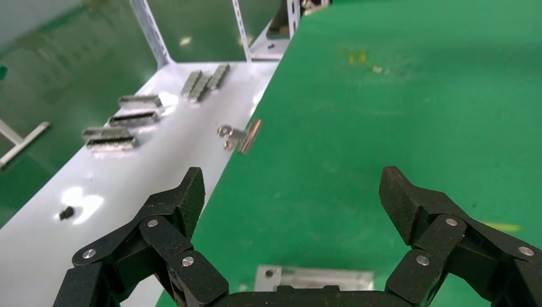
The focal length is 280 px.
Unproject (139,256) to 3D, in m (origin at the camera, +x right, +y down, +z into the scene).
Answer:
(-0.048, 0.036, 0.099)

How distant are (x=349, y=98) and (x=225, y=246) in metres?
0.311

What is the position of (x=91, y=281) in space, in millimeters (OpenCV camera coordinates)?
(-53, 37, 81)

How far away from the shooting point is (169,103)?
0.748 meters

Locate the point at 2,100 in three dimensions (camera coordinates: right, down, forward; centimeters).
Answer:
(-232.9, -48.6, 238.6)

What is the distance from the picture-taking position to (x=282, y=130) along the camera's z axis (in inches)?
17.24

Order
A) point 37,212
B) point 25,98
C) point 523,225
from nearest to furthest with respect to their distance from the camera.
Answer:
point 523,225 < point 37,212 < point 25,98

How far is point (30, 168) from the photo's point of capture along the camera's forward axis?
2101 mm

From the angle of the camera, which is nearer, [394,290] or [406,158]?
[394,290]

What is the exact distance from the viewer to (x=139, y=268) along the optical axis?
101 millimetres

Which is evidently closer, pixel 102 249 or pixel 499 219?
pixel 102 249

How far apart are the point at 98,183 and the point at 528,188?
0.718 meters

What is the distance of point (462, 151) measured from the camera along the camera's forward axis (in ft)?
1.177

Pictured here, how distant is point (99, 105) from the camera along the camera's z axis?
2.440 m

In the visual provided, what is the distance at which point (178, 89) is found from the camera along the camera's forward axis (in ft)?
2.606

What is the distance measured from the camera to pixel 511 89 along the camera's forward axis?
16.69 inches

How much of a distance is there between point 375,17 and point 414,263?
71.0 cm

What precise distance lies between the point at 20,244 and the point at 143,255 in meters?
0.625

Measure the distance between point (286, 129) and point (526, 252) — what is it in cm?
36.3

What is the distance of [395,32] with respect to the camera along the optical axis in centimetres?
59.5

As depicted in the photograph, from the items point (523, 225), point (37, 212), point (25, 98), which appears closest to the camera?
point (523, 225)

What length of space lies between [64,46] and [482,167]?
3.470m
